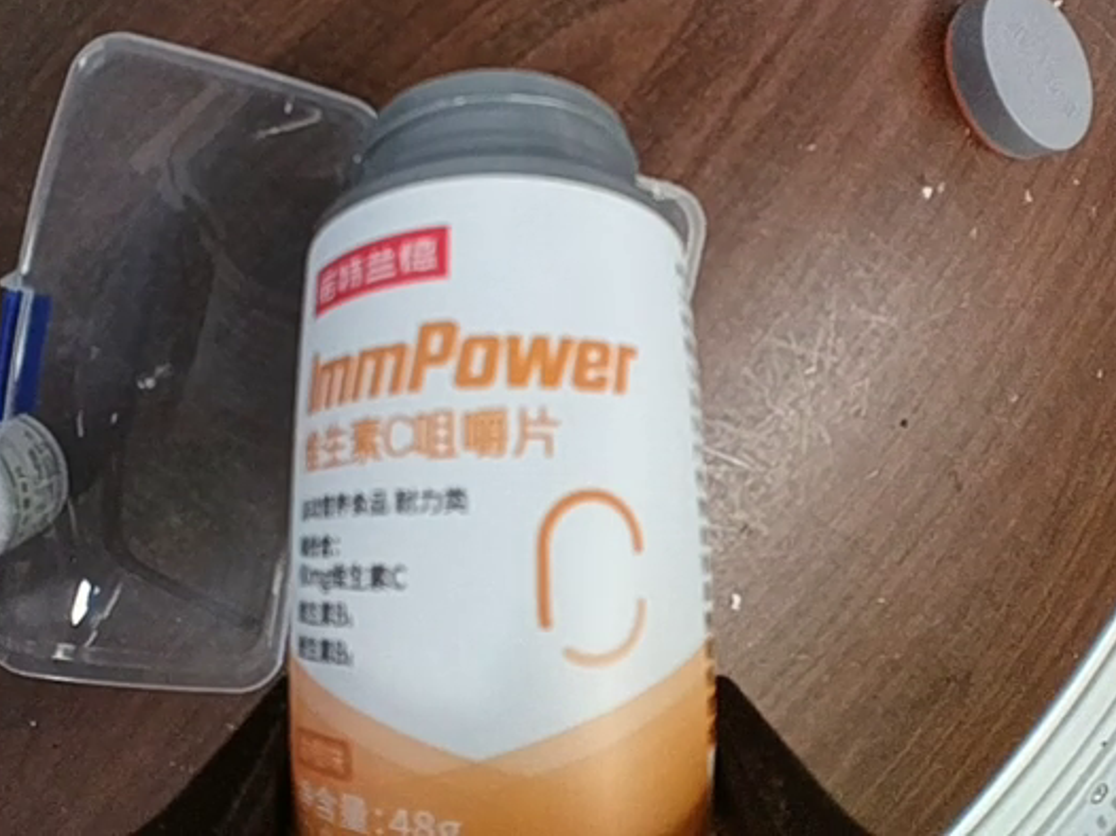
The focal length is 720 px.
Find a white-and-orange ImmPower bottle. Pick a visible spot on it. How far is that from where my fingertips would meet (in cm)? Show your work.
Where the fingertips would meet: pixel (503, 718), depth ≈ 9.3 cm
White-and-orange ImmPower bottle: pixel (497, 497), depth ≈ 6.4 cm
Ahead = object depth - fingertip depth = 6.4 - 9.3 = -2.9 cm
Right of the fingertips ≈ -0.1 cm
Down from the fingertips ≈ -3.9 cm
Distance = √(ahead² + right² + down²) = √((-2.9)² + (-0.1)² + (-3.9)²) = 4.9 cm
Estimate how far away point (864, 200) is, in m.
0.167
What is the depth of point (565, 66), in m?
0.157
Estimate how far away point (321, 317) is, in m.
0.080
